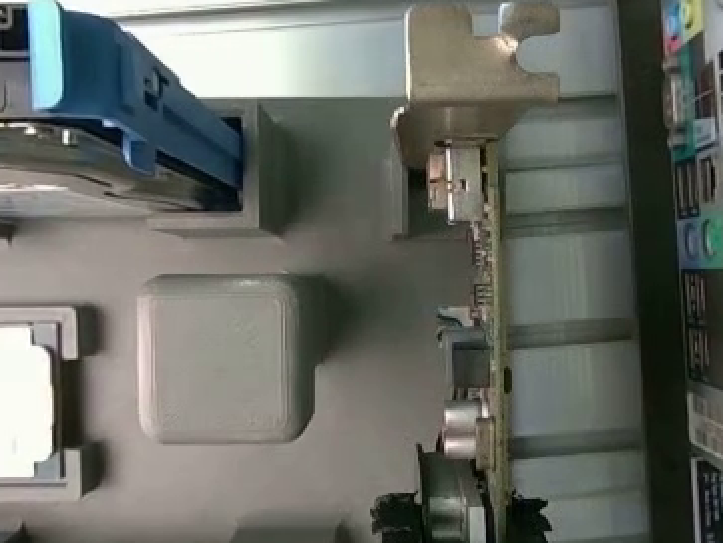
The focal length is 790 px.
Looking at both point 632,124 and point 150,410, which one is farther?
point 632,124

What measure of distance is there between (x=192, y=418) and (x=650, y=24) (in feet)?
0.665

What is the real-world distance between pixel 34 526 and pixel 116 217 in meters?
0.112

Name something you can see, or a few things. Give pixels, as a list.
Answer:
- gpu (463, 189)

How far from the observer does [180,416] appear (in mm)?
135

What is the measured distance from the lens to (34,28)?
0.116 metres

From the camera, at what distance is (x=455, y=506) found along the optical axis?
0.449ft

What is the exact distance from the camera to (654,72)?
25.4 cm

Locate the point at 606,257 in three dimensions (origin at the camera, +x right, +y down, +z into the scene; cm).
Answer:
(8.7, -0.5, 27.3)

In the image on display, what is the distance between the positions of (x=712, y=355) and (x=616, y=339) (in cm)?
4.3

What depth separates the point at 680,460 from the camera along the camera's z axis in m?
0.255

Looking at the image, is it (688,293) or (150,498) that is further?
(150,498)

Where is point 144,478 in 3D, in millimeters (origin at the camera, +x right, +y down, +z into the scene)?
(-75, 72, 277)

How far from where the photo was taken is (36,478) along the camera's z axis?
0.266 meters

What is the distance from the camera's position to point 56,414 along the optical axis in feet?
0.866

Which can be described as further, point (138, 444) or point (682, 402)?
point (138, 444)

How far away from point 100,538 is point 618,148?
228 mm

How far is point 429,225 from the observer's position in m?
0.250
